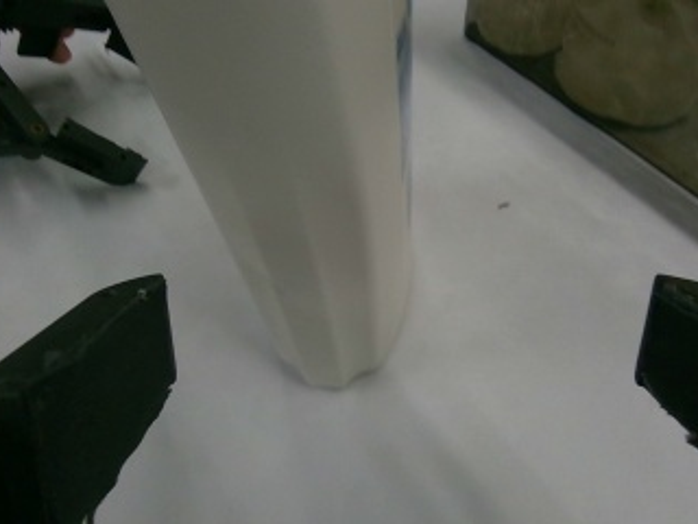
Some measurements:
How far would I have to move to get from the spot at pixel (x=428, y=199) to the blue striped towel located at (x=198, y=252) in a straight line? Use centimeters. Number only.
can't see any blue striped towel
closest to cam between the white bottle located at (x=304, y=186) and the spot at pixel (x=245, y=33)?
spot at pixel (x=245, y=33)
